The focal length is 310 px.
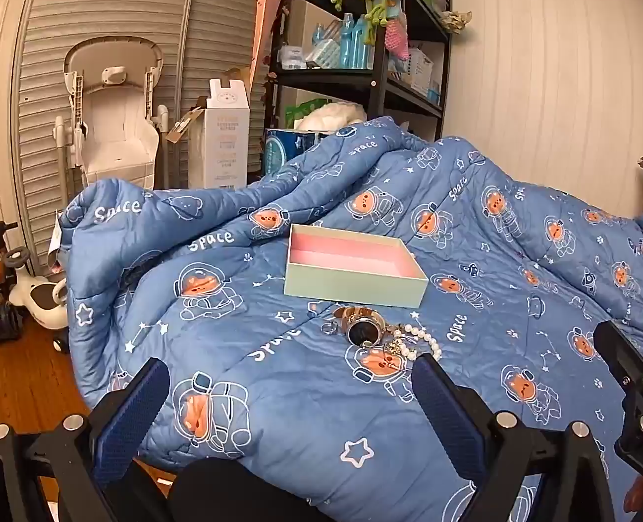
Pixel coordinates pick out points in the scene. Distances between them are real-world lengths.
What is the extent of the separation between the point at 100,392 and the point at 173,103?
1523 millimetres

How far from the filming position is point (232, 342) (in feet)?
0.971

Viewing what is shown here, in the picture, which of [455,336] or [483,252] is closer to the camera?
[455,336]

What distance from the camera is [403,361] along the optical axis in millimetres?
322

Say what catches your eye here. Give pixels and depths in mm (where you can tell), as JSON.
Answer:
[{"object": "ride-on toy", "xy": [25, 299]}, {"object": "open pale green box", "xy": [351, 290], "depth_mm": 409}, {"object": "white carton", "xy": [223, 136], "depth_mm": 680}, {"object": "gold watch", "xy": [362, 327], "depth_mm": 341}, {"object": "blue space-print quilt", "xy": [242, 334], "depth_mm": 309}, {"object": "pearl bracelet", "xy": [422, 333]}]

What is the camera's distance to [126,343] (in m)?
0.290

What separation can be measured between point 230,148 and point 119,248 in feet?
1.531

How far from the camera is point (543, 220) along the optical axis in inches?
23.81

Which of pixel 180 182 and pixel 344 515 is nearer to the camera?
pixel 344 515

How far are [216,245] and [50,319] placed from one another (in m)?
0.937

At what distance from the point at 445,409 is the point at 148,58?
159.4cm

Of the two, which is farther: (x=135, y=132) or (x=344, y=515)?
(x=135, y=132)

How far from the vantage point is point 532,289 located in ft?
1.782

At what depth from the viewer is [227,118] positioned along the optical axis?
0.663m

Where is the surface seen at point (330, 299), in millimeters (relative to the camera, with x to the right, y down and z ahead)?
(13, 53, 414)

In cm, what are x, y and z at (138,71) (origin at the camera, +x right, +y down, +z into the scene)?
(-80.1, -88.1, 99.9)

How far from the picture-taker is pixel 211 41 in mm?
1324

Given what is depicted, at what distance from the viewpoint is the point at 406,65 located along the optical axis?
1045 millimetres
